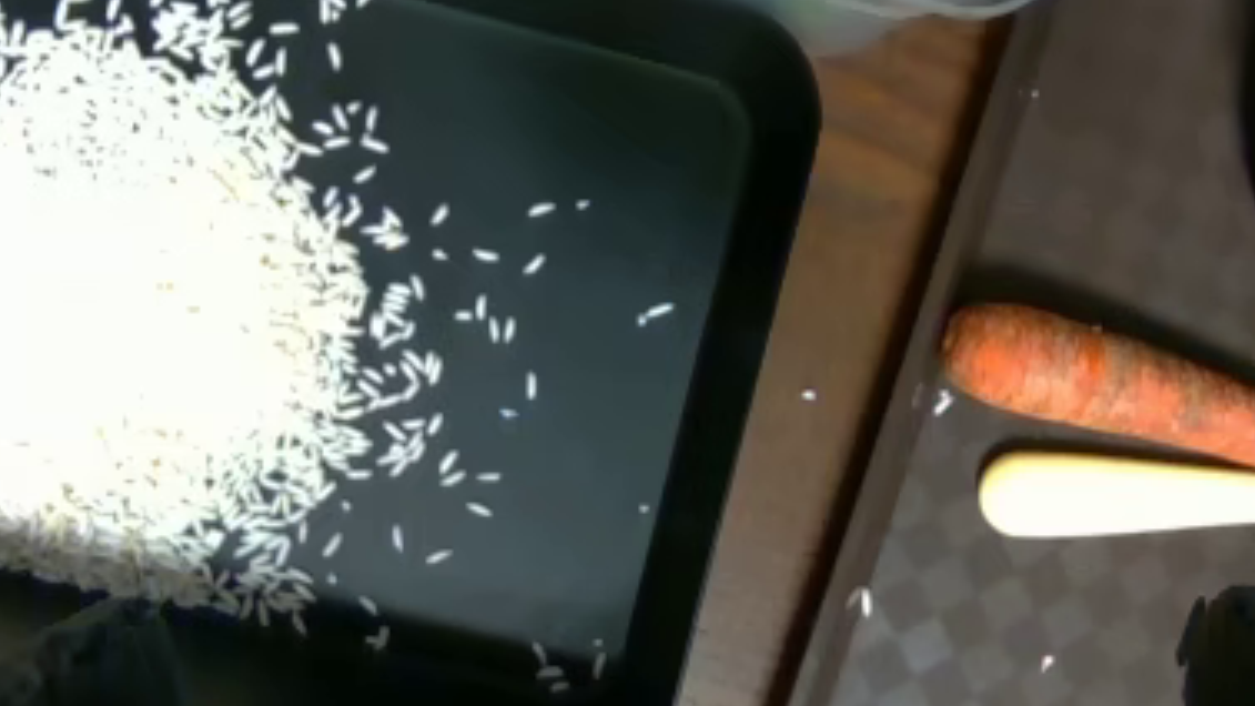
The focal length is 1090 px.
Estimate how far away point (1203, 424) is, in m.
0.28
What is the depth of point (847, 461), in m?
0.29
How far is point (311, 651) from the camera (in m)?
0.27
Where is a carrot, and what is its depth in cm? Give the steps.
Position in the image: (1046, 367)
Endpoints: (1156, 441), (1179, 361)
Apparent size = sqrt((1179 - 1156)**2 + (441 - 361)**2) = 83 px
Actual size ~ 2.1 cm
Distance from the camera = focal length * actual size / apparent size = 1090 * 2.1 / 83 = 27.6 cm
